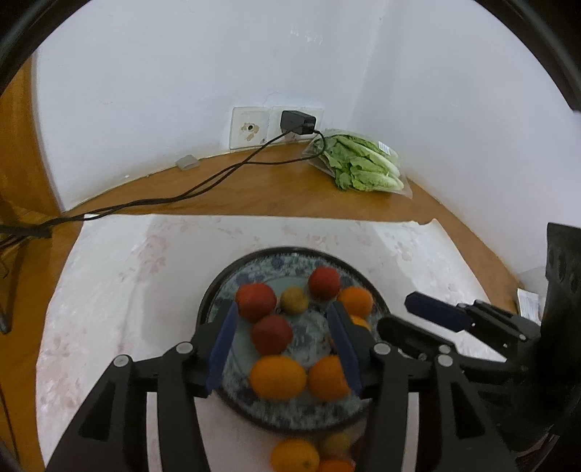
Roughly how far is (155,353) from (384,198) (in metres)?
0.438

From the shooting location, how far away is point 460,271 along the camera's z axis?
0.284m

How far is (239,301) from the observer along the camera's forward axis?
0.164 meters

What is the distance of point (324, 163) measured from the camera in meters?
0.392

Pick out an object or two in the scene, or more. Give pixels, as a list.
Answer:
- orange (295, 456)

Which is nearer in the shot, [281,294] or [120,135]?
[281,294]

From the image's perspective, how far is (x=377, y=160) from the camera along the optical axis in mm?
389

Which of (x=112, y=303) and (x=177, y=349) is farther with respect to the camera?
(x=112, y=303)

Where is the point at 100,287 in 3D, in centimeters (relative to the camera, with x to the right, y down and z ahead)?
(-17.8, 3.8, 16.3)

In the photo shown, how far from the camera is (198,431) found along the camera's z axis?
0.141 feet

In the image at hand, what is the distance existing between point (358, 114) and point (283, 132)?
0.955 feet

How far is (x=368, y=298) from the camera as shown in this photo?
0.182 meters

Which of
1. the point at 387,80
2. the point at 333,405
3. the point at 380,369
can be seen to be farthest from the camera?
the point at 387,80

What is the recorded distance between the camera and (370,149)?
1.290ft

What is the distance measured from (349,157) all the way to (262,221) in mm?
237

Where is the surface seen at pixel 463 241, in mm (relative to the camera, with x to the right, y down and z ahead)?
(413, -15, 382)

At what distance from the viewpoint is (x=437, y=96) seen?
0.363m

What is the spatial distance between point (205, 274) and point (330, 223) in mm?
180
